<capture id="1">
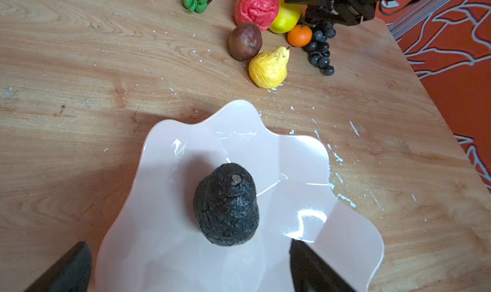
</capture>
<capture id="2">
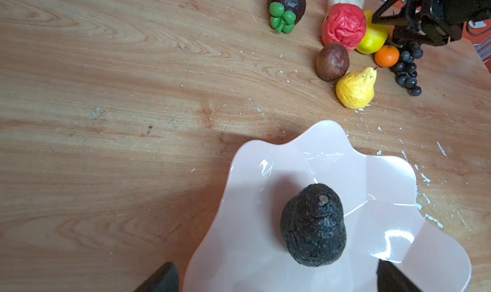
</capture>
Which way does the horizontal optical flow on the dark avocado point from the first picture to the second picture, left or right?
right
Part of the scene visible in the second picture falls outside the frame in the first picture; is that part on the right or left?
left
